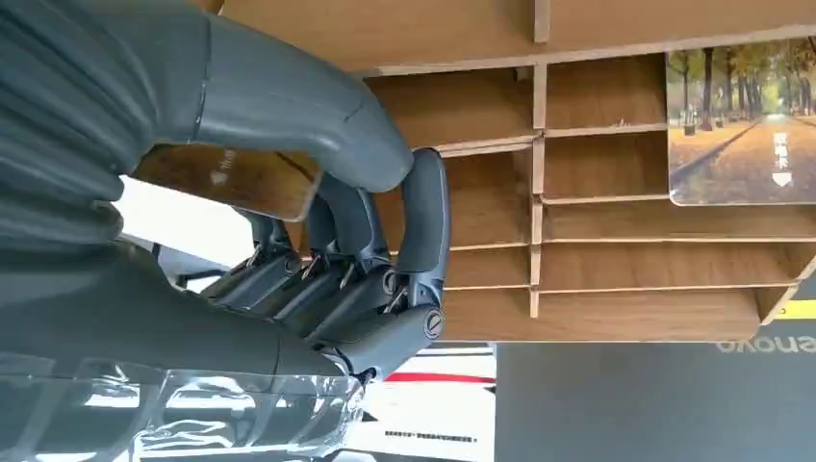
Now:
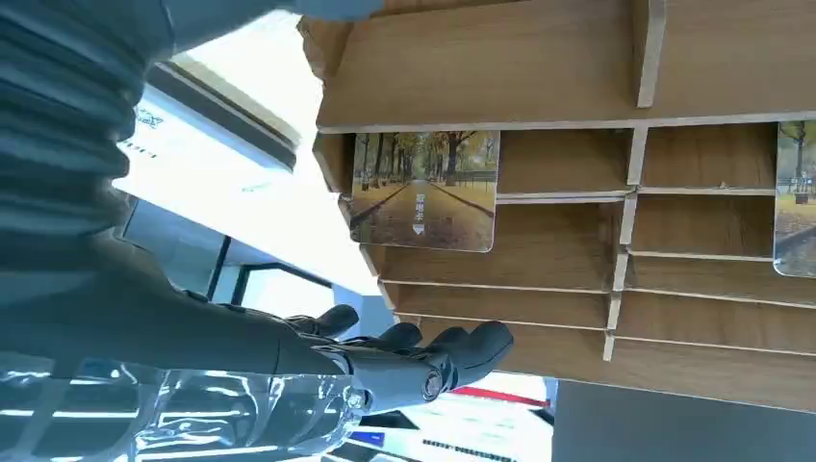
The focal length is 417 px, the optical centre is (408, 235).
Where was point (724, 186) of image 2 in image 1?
[622, 123]
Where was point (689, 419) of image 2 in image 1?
[617, 368]
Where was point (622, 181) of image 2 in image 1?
[529, 126]
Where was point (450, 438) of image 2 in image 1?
[410, 426]
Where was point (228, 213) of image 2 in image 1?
[142, 211]
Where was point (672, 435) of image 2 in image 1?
[603, 385]
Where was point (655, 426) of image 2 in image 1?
[588, 379]
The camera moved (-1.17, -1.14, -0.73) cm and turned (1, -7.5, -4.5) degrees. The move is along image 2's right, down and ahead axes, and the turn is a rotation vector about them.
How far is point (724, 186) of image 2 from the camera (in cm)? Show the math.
Same point in image 1: (622, 123)
Lens distortion: small
With the camera's turn undone = (622, 123) rotated by (-1, 7.5, 4.5) degrees = (704, 143)
Parallax in y = 143 - 186 = -43 px
Pixels from centre = 143 - 235 = -92 px
Depth = (focal length * move down - pixels from centre * move ahead) / parallax = (417 * (-1.14) - (-92) * (-0.73)) / (-43) = (-475.38 - 67.16) / (-43) = -542.54 / (-43) = 12.6 cm
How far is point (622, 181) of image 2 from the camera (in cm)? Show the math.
Same point in image 1: (529, 126)
Lens distortion: small
With the camera's turn undone = (529, 126) rotated by (-1, 7.5, 4.5) degrees = (599, 141)
Parallax in y = 141 - 181 = -40 px
Pixels from centre = 141 - 235 = -94 px
Depth = (focal length * move down - pixels from centre * move ahead) / parallax = (417 * (-1.14) - (-94) * (-0.73)) / (-40) = (-475.38 - 68.62) / (-40) = -544 / (-40) = 13.6 cm
